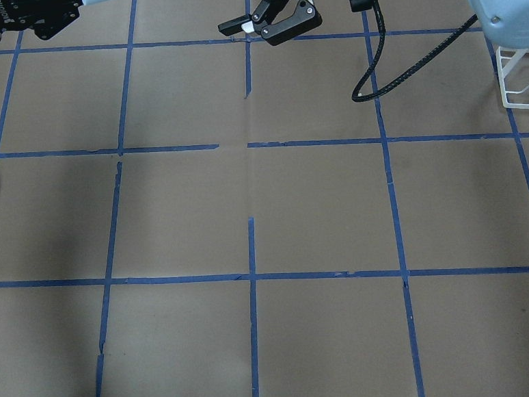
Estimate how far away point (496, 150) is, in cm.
85.8
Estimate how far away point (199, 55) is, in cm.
97.9
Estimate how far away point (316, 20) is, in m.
0.475
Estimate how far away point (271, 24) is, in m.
0.476
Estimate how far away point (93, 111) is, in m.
0.937
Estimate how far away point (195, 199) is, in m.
0.846
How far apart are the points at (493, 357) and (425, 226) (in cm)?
21.5
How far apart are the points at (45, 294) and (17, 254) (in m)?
0.091
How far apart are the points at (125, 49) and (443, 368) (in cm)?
81.1
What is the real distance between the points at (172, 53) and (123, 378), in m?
0.606
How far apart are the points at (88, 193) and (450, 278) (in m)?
0.634
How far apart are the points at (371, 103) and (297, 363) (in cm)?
47.9
